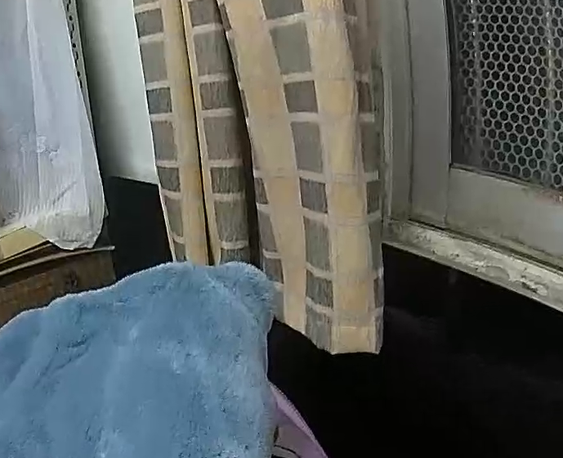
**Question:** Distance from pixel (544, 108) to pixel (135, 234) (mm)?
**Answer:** 687 mm.

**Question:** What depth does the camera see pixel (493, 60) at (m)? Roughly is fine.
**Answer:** 0.58 m.

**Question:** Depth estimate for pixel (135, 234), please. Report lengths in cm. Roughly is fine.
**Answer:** 87 cm.

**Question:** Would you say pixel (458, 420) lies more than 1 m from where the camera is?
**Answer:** No.

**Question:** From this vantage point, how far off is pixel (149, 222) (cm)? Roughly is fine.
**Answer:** 86 cm.

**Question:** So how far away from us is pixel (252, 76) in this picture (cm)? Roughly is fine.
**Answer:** 43 cm.

